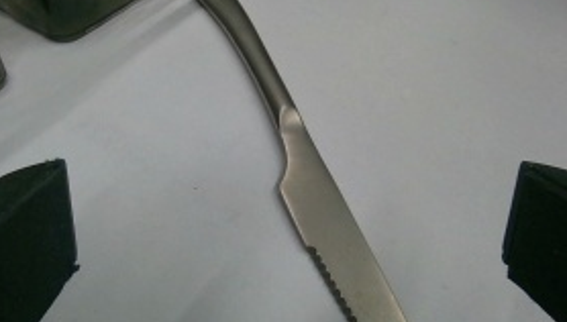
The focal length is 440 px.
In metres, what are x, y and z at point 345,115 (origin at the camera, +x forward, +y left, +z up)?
(0.193, -0.026, 0.020)

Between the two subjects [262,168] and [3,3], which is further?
[3,3]

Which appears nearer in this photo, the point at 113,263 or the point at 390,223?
the point at 113,263

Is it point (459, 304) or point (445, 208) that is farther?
point (445, 208)

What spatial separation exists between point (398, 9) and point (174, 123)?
154mm

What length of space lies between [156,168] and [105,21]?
9.9 cm

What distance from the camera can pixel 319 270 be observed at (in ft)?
0.474

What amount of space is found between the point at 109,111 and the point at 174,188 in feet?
0.160

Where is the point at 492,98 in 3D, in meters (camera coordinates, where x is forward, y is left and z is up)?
(0.214, -0.097, 0.029)

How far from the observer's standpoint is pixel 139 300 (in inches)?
5.10

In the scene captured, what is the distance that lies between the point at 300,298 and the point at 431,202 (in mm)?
64

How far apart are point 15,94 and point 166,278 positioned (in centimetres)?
10.6

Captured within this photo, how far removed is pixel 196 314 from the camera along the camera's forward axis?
130 mm

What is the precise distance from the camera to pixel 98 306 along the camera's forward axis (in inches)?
4.98

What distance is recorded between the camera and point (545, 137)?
0.202 m

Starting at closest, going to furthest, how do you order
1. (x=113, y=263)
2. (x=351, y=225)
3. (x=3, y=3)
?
(x=113, y=263) → (x=351, y=225) → (x=3, y=3)

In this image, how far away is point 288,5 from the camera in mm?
244

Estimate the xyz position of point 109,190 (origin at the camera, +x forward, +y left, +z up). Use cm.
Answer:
(15.2, 6.2, -1.0)

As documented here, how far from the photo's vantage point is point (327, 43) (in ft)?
0.740

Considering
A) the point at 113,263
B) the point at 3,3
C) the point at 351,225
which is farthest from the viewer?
the point at 3,3

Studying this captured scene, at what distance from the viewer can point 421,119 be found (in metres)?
0.198

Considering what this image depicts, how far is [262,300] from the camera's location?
0.444 ft

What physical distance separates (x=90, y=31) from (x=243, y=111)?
0.090 m
